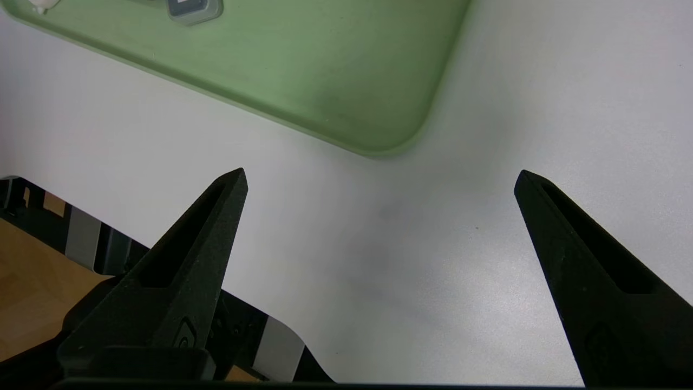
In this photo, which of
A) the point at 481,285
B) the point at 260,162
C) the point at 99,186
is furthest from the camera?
the point at 99,186

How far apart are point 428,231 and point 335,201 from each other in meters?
0.063

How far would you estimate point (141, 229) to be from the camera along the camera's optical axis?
29.4 cm

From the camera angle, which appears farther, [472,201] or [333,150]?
[333,150]

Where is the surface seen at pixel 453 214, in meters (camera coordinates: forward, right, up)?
(0.210, 0.062, -0.010)

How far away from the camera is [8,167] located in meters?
0.337

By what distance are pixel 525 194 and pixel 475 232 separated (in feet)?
0.333

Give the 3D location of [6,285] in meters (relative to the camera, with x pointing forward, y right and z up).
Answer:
(1.605, -1.577, -0.405)

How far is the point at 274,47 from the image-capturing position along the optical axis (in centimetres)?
23.0

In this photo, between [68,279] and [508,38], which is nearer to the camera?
[508,38]

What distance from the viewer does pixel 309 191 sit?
238 mm

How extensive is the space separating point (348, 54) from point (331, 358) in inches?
8.17

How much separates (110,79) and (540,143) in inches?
12.43

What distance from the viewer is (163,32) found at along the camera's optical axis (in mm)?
255

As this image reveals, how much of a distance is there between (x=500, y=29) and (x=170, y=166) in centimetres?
24.6

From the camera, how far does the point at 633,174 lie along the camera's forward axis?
0.586 ft

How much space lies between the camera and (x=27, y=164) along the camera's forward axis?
328mm

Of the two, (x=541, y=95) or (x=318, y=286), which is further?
(x=318, y=286)

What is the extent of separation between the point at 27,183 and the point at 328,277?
0.518m

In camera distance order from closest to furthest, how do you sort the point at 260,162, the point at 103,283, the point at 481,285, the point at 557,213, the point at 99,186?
1. the point at 557,213
2. the point at 481,285
3. the point at 260,162
4. the point at 99,186
5. the point at 103,283

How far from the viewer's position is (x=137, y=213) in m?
0.293

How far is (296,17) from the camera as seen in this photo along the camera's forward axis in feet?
0.727

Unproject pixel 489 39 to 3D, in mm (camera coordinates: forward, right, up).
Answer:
(190, 76, 86)
